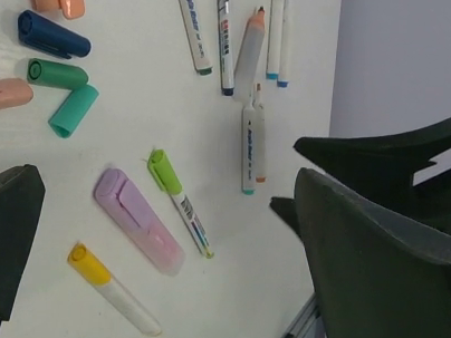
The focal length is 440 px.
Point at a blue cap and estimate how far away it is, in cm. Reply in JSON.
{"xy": [39, 34], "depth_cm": 20.0}
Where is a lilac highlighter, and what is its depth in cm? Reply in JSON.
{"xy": [116, 194], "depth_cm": 25.6}
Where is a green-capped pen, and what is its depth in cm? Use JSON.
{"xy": [159, 164], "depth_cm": 30.3}
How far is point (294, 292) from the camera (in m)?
0.697
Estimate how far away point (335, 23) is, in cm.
76.9
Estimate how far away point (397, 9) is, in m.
0.789
